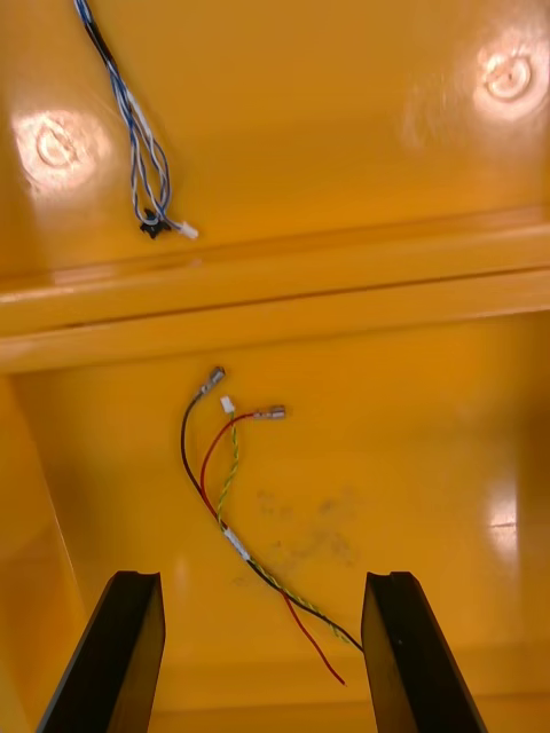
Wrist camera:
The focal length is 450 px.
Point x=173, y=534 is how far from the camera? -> About 27.1 cm.
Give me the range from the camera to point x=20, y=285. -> About 20.5 cm.
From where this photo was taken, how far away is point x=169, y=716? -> About 31.2 cm.
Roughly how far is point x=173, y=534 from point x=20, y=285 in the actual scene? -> About 16.3 cm.
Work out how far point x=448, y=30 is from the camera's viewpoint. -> About 19.2 cm.
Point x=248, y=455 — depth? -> About 25.3 cm.
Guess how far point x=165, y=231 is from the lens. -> About 21.9 cm.
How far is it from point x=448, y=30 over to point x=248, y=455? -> About 22.1 cm.
